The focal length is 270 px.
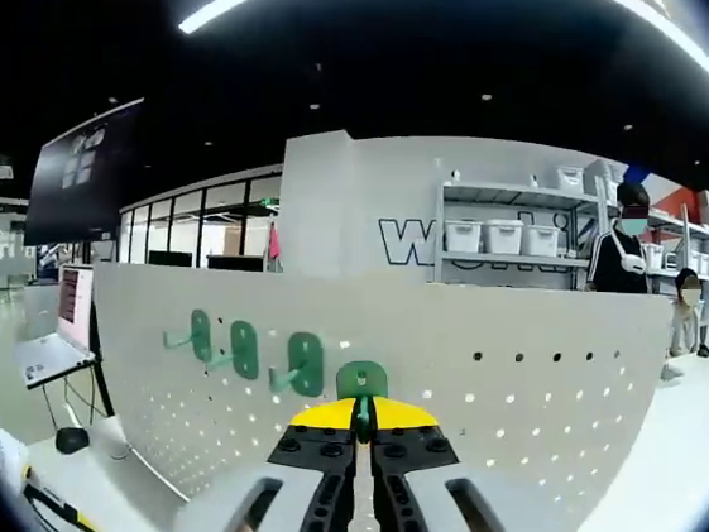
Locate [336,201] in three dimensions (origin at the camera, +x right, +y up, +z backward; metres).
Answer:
(-0.180, 0.658, -2.673)

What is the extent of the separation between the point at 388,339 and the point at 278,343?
7.4 cm

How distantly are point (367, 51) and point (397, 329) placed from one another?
2.378 meters

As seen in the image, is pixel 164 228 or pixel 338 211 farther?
pixel 164 228

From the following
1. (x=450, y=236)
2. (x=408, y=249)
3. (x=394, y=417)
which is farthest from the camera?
(x=408, y=249)

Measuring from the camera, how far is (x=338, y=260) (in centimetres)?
263.7

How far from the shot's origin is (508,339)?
0.416 feet

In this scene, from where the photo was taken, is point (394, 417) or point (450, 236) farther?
point (450, 236)

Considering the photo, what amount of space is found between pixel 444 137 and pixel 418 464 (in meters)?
2.987

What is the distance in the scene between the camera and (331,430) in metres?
0.078

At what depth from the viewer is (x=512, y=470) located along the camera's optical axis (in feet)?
0.389

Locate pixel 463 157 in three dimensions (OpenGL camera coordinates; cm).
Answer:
(111.0, 112.6, -243.2)

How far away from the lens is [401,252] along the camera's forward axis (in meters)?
2.599

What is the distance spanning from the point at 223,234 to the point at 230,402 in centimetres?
428.4

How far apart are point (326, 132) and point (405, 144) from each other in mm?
908

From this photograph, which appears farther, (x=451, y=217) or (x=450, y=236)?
(x=451, y=217)

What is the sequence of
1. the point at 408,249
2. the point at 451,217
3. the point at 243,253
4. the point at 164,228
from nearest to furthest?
the point at 451,217 < the point at 408,249 < the point at 243,253 < the point at 164,228

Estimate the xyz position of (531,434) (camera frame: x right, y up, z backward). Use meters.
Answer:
(0.113, -0.107, -0.118)

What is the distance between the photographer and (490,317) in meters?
0.131

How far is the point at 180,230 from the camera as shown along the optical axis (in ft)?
13.521

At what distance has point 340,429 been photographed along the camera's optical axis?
0.261ft

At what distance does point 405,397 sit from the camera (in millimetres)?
143

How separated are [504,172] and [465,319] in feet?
9.141
